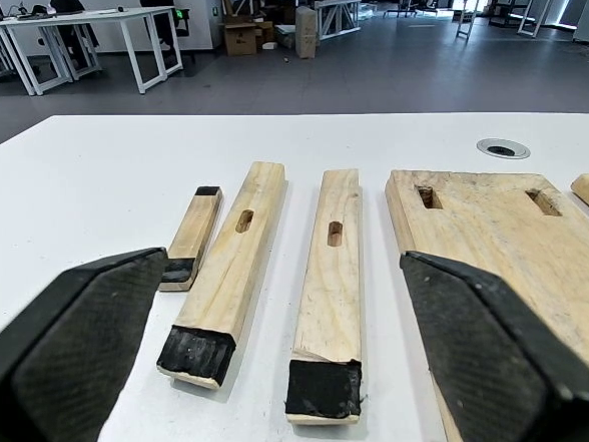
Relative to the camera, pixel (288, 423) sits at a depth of 5.6 in.
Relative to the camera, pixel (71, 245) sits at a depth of 10.1 in.
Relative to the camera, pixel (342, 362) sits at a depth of 5.8 in.
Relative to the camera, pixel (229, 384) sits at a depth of 6.2 in.
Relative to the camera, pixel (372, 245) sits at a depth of 9.9 in.
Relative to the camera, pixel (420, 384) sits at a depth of 6.2 in.
